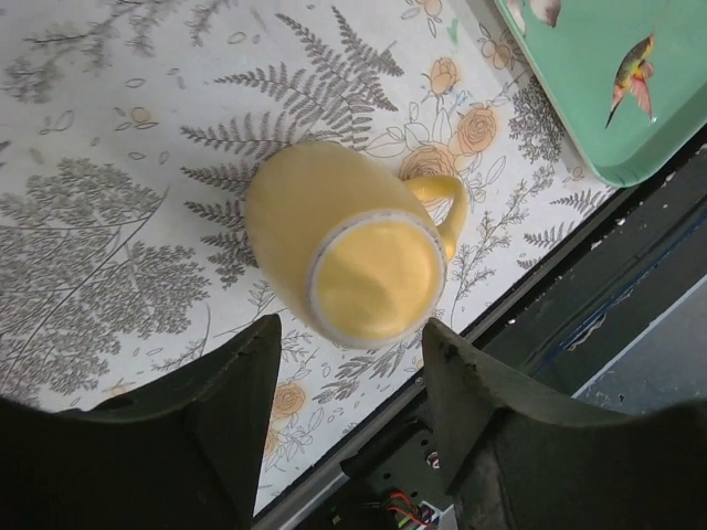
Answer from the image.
Prompt: Vector, fingertips to the pale yellow-green ceramic mug, camera axes x right, y down, z forward, mm.
Response: [0, -26, 0]

